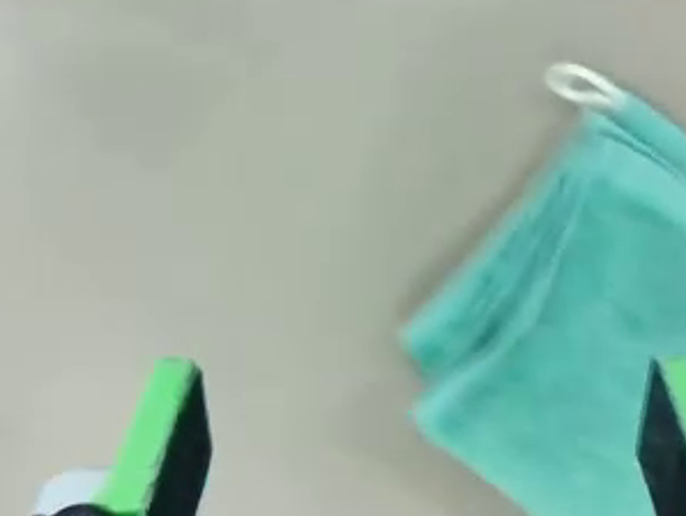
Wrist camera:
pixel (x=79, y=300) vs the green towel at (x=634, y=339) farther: Pixel (x=79, y=300)
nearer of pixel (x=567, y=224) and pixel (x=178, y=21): Pixel (x=567, y=224)
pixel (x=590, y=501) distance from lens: 366 mm
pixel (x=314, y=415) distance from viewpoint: 432 mm
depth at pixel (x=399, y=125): 434 mm
